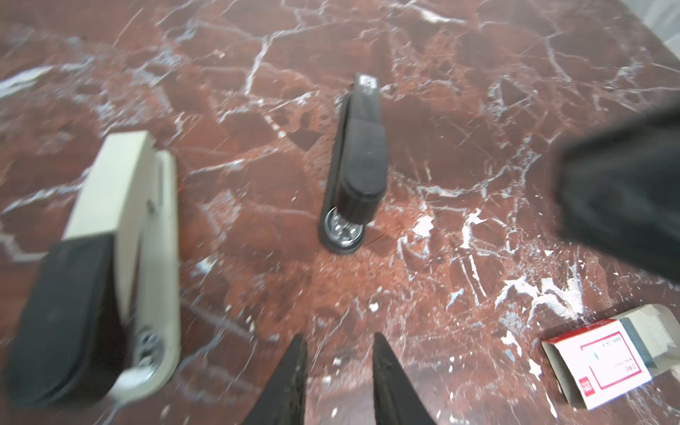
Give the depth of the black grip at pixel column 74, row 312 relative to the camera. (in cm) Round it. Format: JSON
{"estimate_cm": 10}

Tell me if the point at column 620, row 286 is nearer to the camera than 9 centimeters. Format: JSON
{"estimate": false}

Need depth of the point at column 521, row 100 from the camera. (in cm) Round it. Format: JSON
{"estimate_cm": 29}

